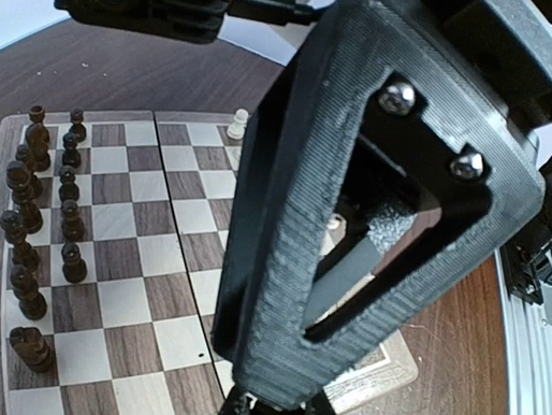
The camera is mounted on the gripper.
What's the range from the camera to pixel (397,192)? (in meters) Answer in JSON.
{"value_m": 0.117}
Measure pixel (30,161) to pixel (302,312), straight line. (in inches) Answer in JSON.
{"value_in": 8.6}
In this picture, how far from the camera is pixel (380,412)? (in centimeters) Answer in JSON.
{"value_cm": 22.8}
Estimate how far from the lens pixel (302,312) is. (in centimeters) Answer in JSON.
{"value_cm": 6.3}
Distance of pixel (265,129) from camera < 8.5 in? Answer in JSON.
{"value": true}
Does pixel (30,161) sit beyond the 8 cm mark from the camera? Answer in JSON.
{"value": true}
